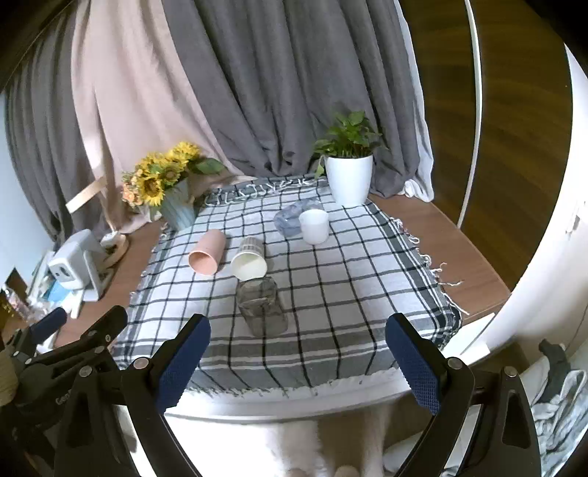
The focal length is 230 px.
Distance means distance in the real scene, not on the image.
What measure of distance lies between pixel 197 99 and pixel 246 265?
1.999 feet

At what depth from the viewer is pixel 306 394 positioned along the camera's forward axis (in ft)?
1.442

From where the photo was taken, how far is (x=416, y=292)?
15.29 inches

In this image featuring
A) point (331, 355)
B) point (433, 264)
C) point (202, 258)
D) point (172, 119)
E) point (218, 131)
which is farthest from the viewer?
point (218, 131)

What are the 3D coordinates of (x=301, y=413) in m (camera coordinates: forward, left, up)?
(0.527, -0.012, -0.464)

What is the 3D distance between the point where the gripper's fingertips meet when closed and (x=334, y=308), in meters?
0.282

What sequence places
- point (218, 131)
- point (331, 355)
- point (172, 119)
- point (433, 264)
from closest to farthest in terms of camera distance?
point (331, 355), point (433, 264), point (172, 119), point (218, 131)

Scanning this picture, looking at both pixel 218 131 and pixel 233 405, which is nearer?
pixel 233 405

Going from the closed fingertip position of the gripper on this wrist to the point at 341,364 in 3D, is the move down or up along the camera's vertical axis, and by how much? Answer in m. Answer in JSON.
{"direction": "down", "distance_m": 0.153}

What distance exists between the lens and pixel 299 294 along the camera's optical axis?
0.432 m

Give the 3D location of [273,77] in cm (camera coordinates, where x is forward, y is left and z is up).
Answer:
(54.7, 7.3, 54.2)

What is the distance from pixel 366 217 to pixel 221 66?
643 mm

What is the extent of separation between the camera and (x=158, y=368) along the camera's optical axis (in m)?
0.064

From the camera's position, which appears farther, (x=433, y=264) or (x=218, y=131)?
(x=218, y=131)

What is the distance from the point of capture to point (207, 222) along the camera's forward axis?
0.699 metres

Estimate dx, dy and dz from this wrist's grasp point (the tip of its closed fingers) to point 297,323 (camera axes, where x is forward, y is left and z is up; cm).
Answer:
(25.2, 0.0, -8.9)

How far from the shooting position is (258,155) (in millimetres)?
711

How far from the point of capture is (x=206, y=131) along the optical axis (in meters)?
0.673

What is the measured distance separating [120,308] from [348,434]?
1042 mm

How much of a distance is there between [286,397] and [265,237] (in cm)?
42.1

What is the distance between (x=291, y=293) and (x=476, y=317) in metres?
0.389

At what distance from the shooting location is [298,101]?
0.568m

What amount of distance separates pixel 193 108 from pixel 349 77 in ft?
1.707

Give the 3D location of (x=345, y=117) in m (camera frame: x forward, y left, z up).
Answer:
(0.554, -0.138, 0.384)

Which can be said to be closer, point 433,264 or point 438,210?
point 433,264

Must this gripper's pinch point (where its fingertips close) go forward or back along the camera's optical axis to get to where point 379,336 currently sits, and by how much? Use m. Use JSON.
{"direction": "forward", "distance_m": 0.207}

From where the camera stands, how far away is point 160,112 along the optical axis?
0.544 metres
